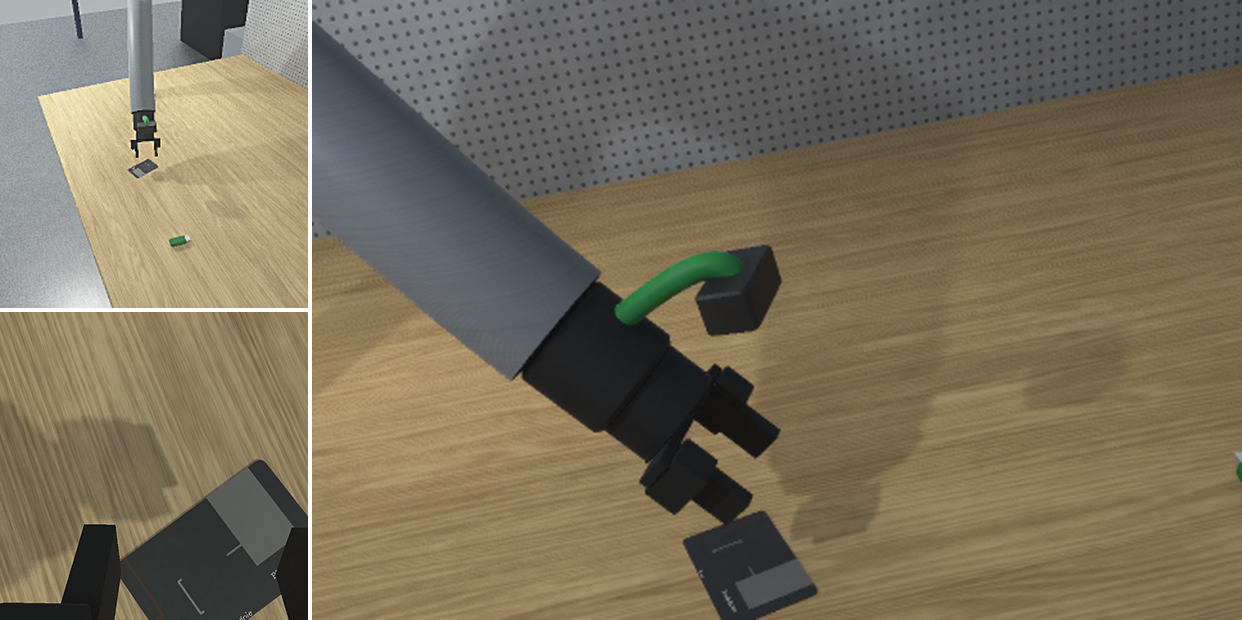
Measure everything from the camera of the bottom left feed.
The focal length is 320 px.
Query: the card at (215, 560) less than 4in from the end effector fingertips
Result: Yep
